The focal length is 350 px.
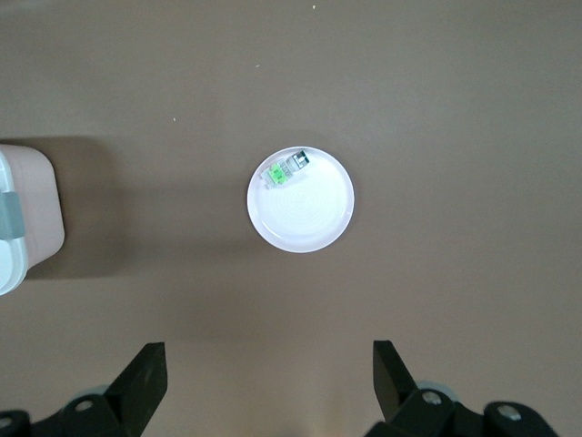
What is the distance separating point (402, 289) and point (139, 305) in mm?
498

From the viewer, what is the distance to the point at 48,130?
0.61 meters

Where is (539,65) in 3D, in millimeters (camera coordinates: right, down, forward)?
(407, -255, 575)

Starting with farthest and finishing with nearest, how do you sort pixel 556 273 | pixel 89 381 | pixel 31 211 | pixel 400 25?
pixel 89 381 > pixel 556 273 > pixel 400 25 > pixel 31 211

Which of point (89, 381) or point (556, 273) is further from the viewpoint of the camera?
point (89, 381)

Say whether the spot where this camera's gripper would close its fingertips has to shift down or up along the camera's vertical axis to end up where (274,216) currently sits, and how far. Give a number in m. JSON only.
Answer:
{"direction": "up", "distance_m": 0.066}

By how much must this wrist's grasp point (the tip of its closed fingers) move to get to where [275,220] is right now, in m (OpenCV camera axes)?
(-0.019, -0.058, 0.464)

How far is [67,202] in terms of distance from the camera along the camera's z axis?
63.0 centimetres

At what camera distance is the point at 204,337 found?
2.226 ft

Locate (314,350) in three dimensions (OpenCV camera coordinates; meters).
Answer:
(0.041, 0.254, 0.681)

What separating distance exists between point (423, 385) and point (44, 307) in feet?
2.48

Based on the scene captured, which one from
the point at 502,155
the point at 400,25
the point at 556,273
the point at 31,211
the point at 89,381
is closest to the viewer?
the point at 31,211

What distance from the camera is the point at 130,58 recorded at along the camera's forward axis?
582 mm

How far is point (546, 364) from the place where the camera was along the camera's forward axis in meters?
0.68

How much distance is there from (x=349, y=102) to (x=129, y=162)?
1.297 feet

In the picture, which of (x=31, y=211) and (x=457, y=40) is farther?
(x=457, y=40)

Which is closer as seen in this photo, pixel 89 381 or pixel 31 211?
pixel 31 211

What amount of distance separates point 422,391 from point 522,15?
0.68 meters

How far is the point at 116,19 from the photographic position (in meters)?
0.57

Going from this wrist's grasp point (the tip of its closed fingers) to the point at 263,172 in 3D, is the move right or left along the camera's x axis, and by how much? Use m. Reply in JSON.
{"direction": "left", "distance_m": 0.039}

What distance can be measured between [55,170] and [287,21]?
478mm

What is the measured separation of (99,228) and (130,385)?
0.60m

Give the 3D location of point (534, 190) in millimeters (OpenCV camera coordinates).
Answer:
(426, -51, 615)

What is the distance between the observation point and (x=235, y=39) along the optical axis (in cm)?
57.4

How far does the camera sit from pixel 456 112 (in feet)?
1.94

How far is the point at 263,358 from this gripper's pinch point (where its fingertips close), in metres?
0.56

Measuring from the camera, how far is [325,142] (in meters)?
0.60
